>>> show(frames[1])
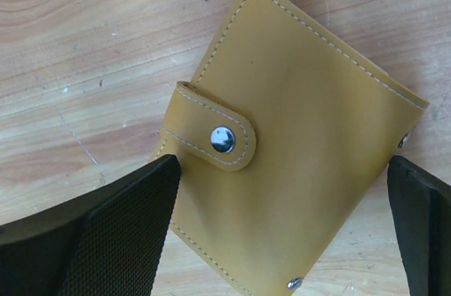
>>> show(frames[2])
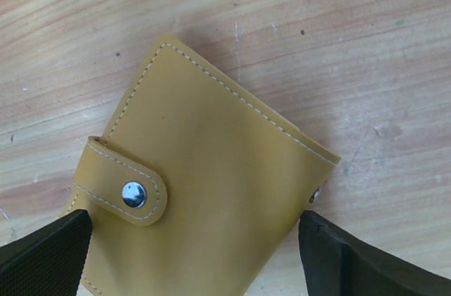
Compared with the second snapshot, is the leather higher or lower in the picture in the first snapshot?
Higher
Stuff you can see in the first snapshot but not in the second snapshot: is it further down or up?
Down
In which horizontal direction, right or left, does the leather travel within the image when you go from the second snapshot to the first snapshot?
Right
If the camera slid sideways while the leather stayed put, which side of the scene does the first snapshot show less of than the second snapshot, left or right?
Right
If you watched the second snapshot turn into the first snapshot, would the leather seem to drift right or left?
Right
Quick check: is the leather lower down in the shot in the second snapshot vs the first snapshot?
Yes
